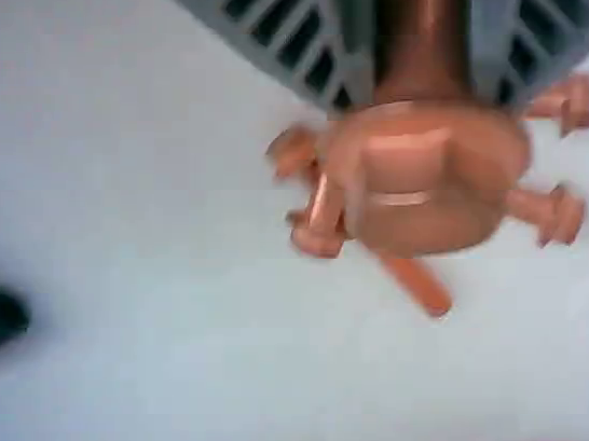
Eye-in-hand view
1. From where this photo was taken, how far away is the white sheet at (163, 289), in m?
About 0.308 m from the camera.
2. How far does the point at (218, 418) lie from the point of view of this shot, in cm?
Estimated at 27.4 cm.
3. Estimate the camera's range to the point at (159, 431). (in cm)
Estimated at 27.3 cm.
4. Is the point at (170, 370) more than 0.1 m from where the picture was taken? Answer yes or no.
yes
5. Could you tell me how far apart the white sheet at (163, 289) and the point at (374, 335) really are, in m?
It's about 0.134 m.
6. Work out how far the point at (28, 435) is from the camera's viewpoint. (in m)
Its depth is about 0.276 m.
